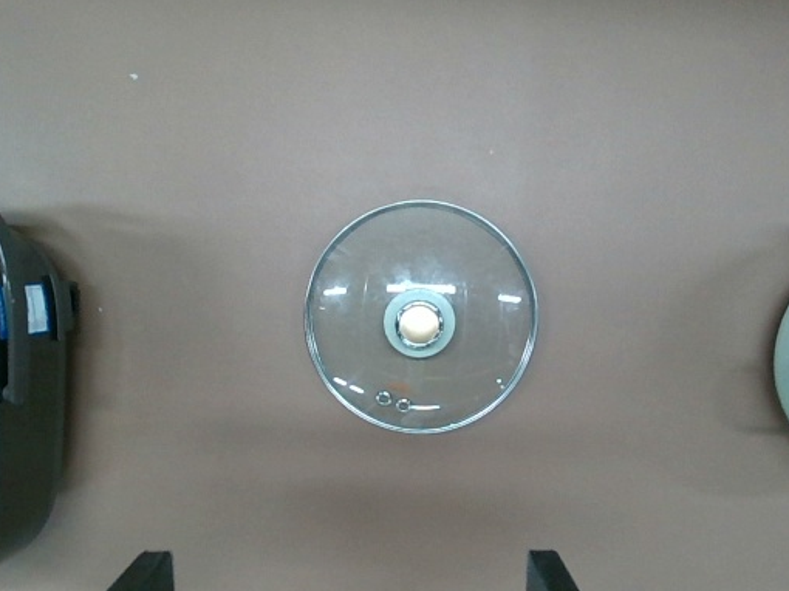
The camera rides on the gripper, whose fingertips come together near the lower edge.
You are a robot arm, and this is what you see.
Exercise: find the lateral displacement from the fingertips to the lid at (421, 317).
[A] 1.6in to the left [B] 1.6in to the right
B
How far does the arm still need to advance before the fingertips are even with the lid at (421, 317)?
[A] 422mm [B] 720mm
A
